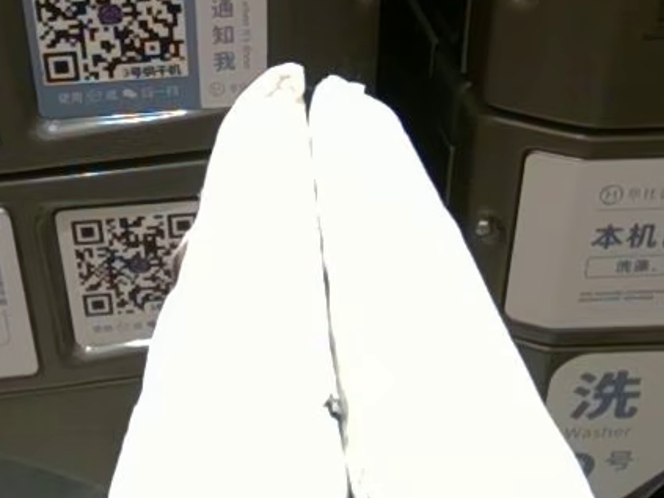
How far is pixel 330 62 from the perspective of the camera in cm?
46.2

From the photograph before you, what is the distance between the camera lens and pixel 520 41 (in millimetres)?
474

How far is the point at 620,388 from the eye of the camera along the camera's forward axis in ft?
1.95

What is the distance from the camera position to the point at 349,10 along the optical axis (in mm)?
451

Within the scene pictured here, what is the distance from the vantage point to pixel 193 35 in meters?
0.43

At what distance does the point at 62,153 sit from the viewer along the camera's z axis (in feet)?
1.47

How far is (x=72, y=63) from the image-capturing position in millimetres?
425

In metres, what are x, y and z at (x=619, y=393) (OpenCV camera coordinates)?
(0.155, 0.078, 0.598)

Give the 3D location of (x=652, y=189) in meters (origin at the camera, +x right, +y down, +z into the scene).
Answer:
(0.150, -0.029, 0.511)

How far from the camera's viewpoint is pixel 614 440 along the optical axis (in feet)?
2.04

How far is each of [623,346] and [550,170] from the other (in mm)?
123

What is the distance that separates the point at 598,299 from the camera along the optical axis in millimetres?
552

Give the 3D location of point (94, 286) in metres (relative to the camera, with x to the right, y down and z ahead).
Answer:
(-0.115, 0.018, 0.502)
